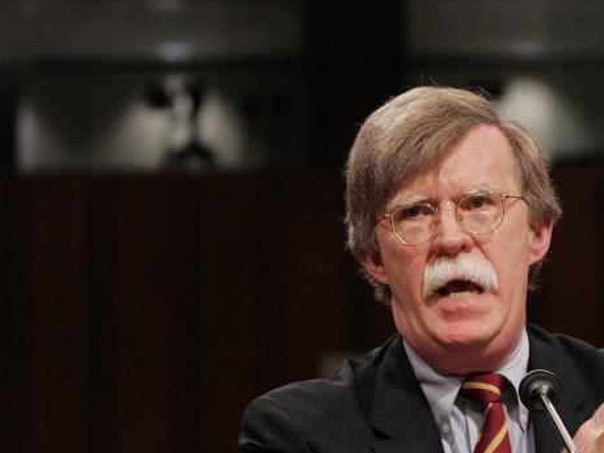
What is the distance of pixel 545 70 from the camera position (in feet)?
31.8

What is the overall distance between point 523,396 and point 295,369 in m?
6.50

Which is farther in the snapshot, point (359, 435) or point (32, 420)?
point (32, 420)

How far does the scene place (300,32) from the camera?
9.91 m

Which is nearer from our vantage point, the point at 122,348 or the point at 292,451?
the point at 292,451

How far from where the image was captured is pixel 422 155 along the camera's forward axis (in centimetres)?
392

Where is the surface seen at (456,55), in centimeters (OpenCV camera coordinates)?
(57, -63, 979)

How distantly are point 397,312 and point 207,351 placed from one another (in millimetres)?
5589

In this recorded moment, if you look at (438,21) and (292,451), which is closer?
(292,451)

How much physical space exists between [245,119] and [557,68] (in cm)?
118

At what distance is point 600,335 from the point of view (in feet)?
31.3

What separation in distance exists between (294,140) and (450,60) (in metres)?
0.65

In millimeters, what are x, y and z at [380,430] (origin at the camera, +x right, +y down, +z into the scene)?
(113, 293, 3782)

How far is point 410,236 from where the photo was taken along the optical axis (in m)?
3.90

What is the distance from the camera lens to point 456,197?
3.93 m

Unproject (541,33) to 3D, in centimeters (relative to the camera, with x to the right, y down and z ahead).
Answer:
(89, -72, 975)

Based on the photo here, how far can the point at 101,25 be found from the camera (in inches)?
388

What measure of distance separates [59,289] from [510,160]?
5.68 meters

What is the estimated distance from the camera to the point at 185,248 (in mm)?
9654

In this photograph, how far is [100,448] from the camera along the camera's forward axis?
9447 mm

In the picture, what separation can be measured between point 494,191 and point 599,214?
5.72 metres
